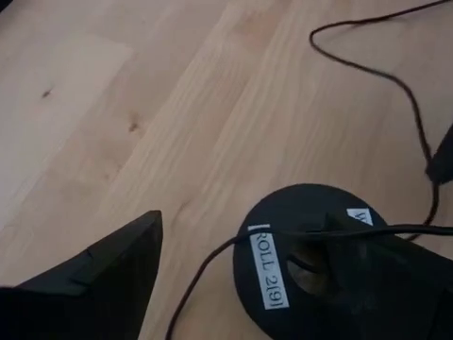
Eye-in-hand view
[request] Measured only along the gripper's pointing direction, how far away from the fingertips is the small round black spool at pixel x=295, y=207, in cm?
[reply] That'd be 2.6 centimeters.
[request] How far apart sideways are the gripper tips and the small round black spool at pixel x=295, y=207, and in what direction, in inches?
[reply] Just about 1.0 inches to the right.
